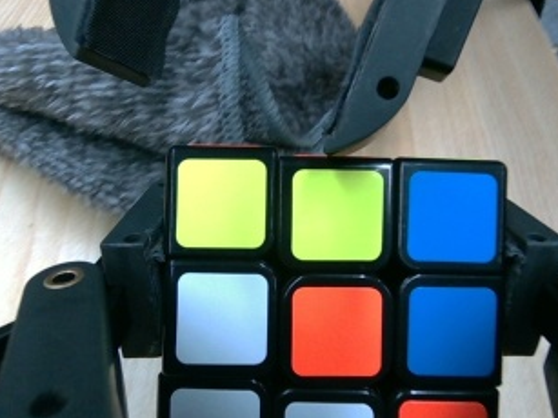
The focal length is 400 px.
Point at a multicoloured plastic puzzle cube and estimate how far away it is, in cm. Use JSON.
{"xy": [337, 278], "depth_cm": 5.8}
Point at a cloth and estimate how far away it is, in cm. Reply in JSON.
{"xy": [89, 128], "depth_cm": 11.7}
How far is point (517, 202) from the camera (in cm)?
15.2
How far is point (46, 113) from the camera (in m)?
0.120
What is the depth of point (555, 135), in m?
0.173
